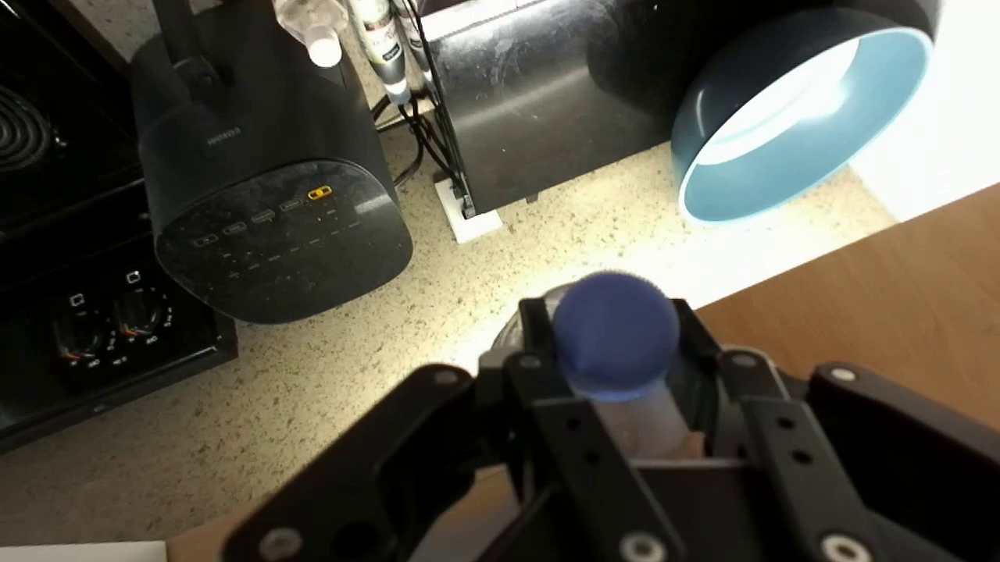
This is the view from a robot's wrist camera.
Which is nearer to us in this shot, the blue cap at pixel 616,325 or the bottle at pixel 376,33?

the blue cap

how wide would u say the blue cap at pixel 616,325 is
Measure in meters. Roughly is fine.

0.03 m

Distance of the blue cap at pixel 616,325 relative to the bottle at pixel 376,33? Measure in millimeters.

723 mm

